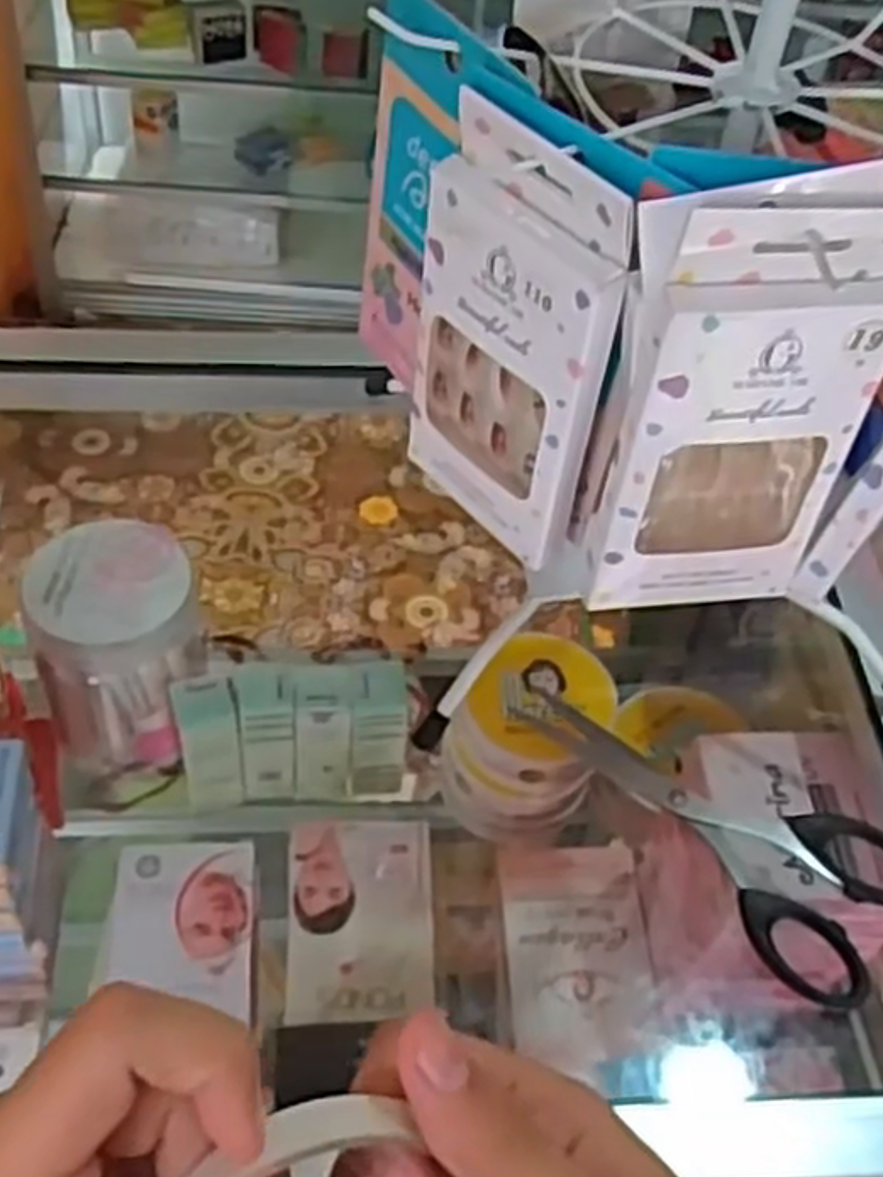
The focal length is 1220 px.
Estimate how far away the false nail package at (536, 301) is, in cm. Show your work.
Endpoints: (539, 136), (493, 539)
Real size ≈ 12.4 cm
Size in pixels = √((539 - 493)² + (539 - 136)²) = 406 px
Depth = focal length × real size / size in pixels = 1220 × 12.4 / 406 = 37.3 cm
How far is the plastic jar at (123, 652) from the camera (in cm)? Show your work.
Endpoints: (107, 519), (107, 784)
Real size ≈ 14.6 cm
Size in pixels = 784 - 519 = 265 px
Depth = focal length × real size / size in pixels = 1220 × 14.6 / 265 = 67.2 cm
